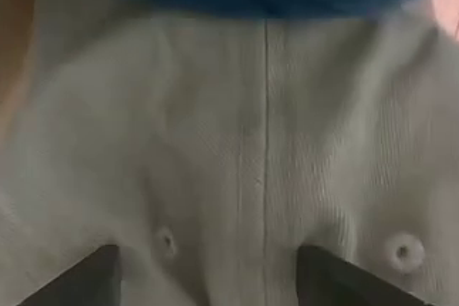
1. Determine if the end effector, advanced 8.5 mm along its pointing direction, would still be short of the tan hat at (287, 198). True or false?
true
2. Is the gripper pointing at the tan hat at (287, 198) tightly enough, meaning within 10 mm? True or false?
false
